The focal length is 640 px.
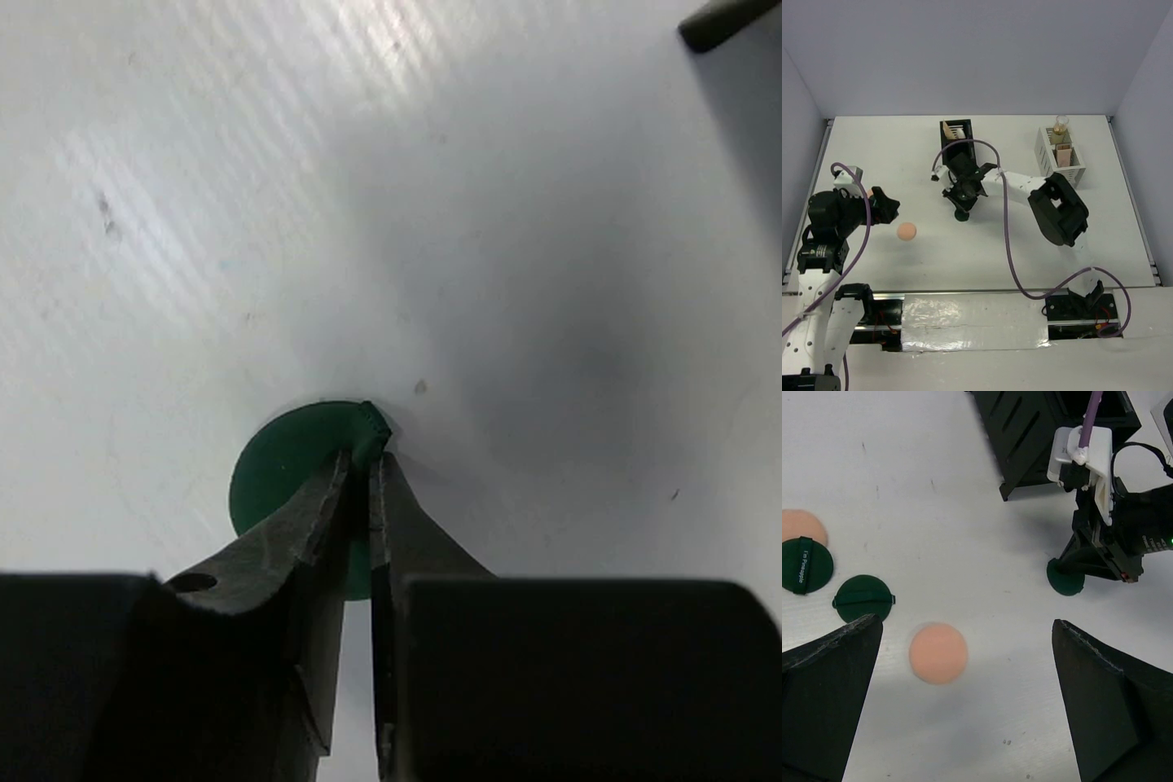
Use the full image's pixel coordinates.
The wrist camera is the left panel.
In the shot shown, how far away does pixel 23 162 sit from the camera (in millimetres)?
130

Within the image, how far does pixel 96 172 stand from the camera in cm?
13.0

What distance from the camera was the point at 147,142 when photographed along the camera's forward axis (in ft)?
0.416

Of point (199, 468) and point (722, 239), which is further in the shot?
point (199, 468)

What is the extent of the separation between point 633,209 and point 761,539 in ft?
0.279

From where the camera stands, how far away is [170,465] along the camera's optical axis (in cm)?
15.5

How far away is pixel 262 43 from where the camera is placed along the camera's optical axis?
0.118 metres

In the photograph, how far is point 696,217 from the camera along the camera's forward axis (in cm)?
12.4

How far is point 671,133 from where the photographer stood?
0.119 metres

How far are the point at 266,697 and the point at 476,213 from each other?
0.097m

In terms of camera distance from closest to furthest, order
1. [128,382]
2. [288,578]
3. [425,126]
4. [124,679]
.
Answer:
[124,679] < [288,578] < [425,126] < [128,382]

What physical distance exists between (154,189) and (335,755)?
16.5 centimetres

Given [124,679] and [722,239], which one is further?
[722,239]

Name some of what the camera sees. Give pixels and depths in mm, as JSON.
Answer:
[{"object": "dark green round puff", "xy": [277, 475], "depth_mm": 149}]

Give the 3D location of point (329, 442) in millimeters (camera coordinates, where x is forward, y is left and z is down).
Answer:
(145, 14, 12)

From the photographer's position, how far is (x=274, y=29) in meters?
0.117

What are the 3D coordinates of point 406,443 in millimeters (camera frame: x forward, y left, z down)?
(148, -3, 12)

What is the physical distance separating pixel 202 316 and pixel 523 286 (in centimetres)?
6.9
